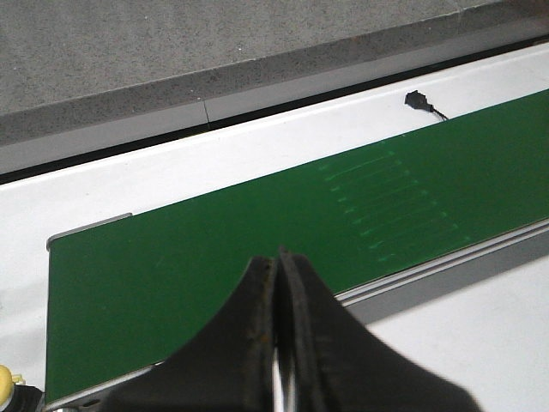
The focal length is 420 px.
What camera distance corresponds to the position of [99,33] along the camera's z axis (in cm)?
60.7

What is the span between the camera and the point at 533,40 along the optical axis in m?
0.68

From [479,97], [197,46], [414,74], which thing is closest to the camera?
[197,46]

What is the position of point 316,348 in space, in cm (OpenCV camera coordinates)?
(0.7, 2.7, 7.2)

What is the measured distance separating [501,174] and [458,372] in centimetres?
18.3

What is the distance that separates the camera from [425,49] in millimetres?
619

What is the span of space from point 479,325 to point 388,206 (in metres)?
0.13

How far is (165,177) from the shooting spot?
534mm

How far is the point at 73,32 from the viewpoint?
61.8 centimetres

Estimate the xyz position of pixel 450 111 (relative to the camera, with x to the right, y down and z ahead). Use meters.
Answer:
(0.241, -0.104, 0.581)

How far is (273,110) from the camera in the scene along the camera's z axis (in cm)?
60.8

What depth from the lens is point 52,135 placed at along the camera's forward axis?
52.7cm

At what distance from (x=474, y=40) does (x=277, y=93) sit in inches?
12.41

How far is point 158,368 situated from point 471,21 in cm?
65.7

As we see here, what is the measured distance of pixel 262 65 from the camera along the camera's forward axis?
54.0 cm

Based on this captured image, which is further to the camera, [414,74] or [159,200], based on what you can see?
[414,74]

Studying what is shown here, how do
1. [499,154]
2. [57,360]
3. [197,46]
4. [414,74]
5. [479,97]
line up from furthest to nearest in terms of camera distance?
[414,74]
[479,97]
[197,46]
[499,154]
[57,360]

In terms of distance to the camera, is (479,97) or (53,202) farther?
(479,97)

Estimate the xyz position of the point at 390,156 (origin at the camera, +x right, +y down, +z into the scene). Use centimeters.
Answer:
(11.8, -3.1, 42.9)

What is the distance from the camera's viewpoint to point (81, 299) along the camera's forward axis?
0.35 m

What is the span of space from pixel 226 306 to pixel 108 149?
53.3cm

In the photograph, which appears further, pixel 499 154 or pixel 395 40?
pixel 395 40

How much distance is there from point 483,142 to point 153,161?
0.39m
